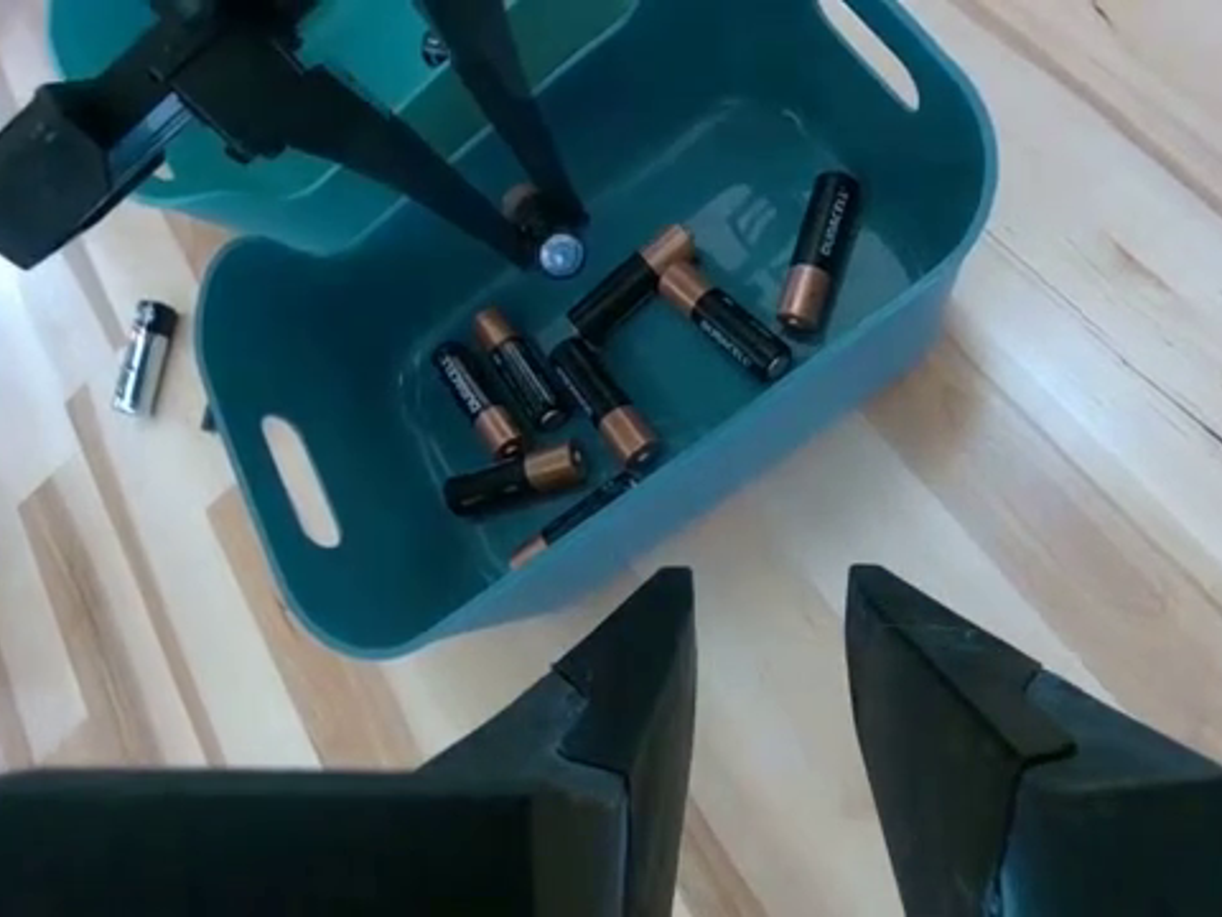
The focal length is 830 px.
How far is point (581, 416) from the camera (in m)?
0.280
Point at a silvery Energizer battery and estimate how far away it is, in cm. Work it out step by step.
Position in the image: (146, 355)
Endpoints: (128, 414), (160, 304)
Span in pixels = √((160 − 128)² + (414 − 304)²) = 115 px
Physical span ≈ 4.9 cm
Distance = focal length × physical span / span in pixels = 830 × 4.9 / 115 = 35.4 cm
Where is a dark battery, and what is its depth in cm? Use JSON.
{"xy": [451, 357], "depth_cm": 28.9}
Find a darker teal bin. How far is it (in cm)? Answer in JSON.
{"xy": [721, 100], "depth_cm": 28.1}
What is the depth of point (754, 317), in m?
0.261
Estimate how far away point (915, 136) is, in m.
0.214
